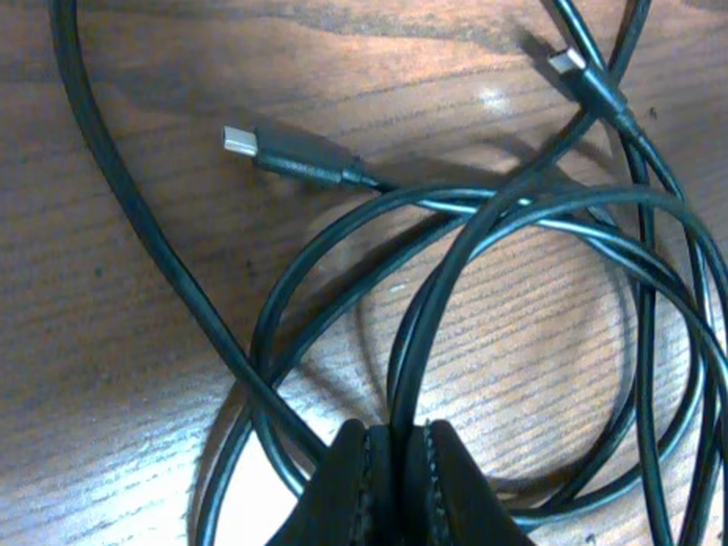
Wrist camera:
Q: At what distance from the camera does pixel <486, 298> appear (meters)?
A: About 0.146 m.
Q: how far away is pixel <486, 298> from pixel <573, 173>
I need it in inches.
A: It comes to 1.9 in.
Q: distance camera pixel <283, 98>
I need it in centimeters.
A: Around 12.4 cm.
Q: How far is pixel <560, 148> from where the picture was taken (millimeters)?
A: The depth is 149 mm.
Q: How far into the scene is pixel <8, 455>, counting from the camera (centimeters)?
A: It's roughly 11.0 cm from the lens.
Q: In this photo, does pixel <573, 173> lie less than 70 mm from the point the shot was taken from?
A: no
